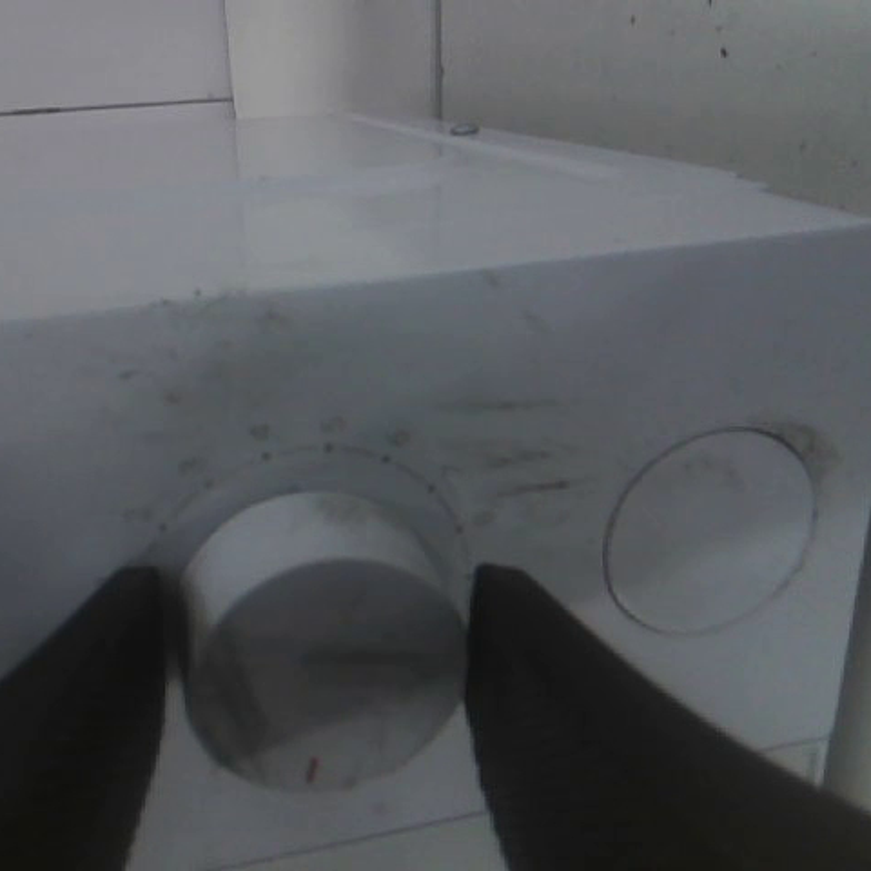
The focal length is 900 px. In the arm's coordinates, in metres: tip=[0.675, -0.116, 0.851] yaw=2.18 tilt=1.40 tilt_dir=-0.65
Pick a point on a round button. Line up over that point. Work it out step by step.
Round button: at (710, 530)
Going straight down, the gripper lands at: (309, 635)
Error right in the image ~ -0.011 m, after correcting for the viewing angle (in raw pixels, the point is right of the landing spot)
Error up in the image ~ -0.003 m
Image right, in the arm's axes = (cos(yaw), sin(yaw)) = (cos(2.18), sin(2.18)) = (-0.572, 0.820)
Image up, in the arm's axes = (-sin(yaw), cos(yaw)) = (-0.820, -0.572)
Move = error right * image right + error up * image up = -0.011 * (-0.572, 0.820) + (-0.003) * (-0.820, -0.572) = (0.009, -0.007) m
Target = tip + move = (0.675, -0.116) + (0.009, -0.007) = (0.684, -0.123) m
Length of the move = sqrt(0.009**2 + (-0.007)**2) = 0.011 m
Lined up already (within 0.02 m)? 0.011 < 0.02, so yes
